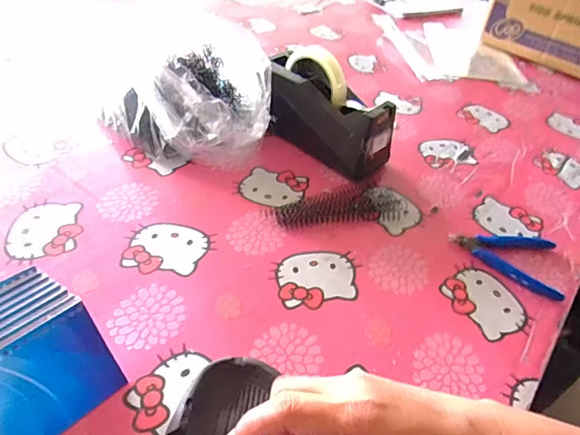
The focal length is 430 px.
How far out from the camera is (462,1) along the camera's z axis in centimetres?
116.0

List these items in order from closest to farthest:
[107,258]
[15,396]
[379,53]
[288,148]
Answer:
1. [15,396]
2. [107,258]
3. [288,148]
4. [379,53]

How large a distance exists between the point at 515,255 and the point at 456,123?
292 mm

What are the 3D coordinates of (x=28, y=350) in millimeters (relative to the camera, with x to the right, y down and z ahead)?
(-184, 94, 305)

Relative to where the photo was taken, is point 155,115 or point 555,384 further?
point 555,384

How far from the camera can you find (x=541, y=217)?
0.55m

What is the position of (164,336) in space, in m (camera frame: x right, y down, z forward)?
(-0.111, 0.105, 0.382)

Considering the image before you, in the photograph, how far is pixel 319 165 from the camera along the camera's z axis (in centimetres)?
58.5

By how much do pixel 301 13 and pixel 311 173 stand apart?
62.1 centimetres

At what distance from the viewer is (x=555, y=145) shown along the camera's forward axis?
684 mm

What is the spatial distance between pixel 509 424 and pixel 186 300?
0.925 feet

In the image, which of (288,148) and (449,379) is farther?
(288,148)

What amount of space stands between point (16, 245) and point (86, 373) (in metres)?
0.19

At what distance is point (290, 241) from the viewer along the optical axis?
47.9cm

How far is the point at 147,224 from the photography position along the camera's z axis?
48.0 centimetres

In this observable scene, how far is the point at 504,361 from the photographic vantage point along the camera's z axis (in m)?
0.40

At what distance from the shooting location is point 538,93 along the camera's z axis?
811 mm

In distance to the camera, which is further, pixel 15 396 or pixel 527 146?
pixel 527 146

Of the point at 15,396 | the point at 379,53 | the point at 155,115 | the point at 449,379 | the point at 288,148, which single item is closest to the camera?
the point at 15,396

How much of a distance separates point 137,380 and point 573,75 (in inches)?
37.25

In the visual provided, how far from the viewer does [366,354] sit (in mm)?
390

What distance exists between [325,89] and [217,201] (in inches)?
8.08

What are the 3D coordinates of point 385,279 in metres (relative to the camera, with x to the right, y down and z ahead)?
(0.100, 0.065, 0.453)
